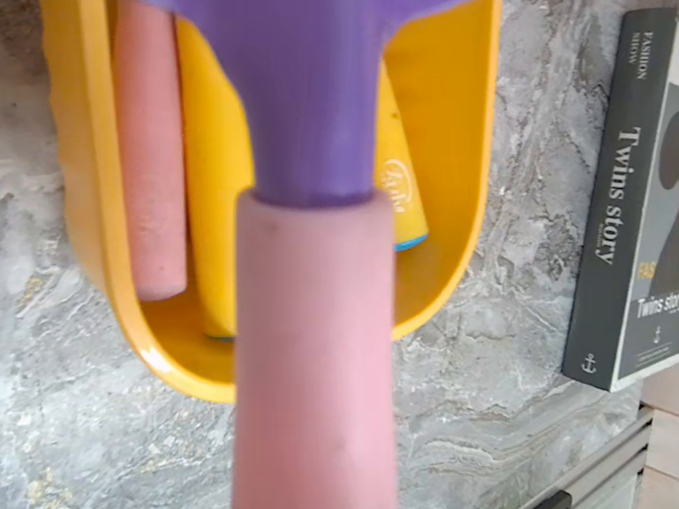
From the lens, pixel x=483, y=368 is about 16 in away.
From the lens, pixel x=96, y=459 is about 9 in away.
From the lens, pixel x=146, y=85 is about 7 in away.
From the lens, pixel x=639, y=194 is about 18 in away.
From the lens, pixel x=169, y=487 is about 10 in away.
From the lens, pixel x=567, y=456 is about 21 in away.
